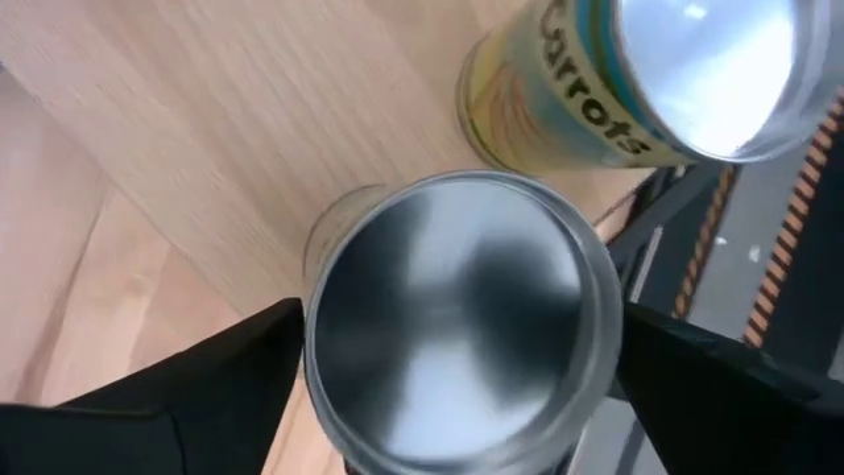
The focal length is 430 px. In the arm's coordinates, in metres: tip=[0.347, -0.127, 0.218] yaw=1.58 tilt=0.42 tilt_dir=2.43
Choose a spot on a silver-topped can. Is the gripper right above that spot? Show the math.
Silver-topped can: pixel (454, 317)
Going straight down, the gripper lands at: (458, 313)
Gap right in the picture ≈ -0.005 m
Gap up in the picture ≈ 0.001 m
Picture right, in the arm's axes = (cos(yaw), sin(yaw)) = (cos(1.58), sin(1.58)) = (-0.009, 1.000)
Picture up, in the arm's axes = (-sin(yaw), cos(yaw)) = (-1.000, -0.009)
Move = gap right * picture right + gap up * picture up = -0.005 * (-0.009, 1.000) + 0.001 * (-1.000, -0.009) = (-0.001, -0.005) m
Goal = tip + move = (0.347, -0.127) + (-0.001, -0.005) = (0.346, -0.132) m
Length of the move = sqrt((-0.001)^2 + (-0.005)^2) = 0.005 m
Lined up (within 0.02 m)? 0.005 < 0.02, so yes
